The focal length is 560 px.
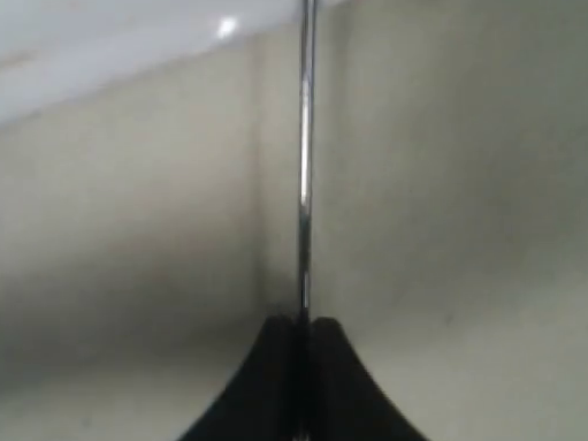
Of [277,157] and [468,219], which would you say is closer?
[277,157]

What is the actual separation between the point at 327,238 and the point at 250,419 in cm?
5.1

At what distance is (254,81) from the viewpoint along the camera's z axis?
0.10 meters

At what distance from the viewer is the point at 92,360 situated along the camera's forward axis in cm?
10.9

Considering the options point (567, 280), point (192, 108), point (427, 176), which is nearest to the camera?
point (192, 108)

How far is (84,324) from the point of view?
10.6 cm

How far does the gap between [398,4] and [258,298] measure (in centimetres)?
6.6

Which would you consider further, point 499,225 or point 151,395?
point 499,225

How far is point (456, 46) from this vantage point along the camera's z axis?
0.12 metres

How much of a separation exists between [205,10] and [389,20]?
0.04 m

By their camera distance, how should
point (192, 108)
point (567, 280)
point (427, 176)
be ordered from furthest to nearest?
1. point (567, 280)
2. point (427, 176)
3. point (192, 108)

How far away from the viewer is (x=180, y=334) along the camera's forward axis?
11.5 centimetres

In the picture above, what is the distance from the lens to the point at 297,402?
104 mm

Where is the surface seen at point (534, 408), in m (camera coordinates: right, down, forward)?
(0.071, 0.055, 0.169)

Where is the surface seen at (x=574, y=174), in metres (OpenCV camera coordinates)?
(0.072, -0.012, 0.147)

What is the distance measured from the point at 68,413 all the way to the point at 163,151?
5.4cm

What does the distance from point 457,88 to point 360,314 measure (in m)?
0.06

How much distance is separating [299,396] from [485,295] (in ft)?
0.21

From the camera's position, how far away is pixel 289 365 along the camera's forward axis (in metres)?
0.10

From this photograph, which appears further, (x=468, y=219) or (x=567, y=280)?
(x=567, y=280)

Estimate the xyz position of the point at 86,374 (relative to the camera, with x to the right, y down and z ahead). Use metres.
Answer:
(-0.039, 0.029, 0.110)

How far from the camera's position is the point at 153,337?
0.370 feet

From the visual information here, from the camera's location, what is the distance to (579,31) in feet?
0.44
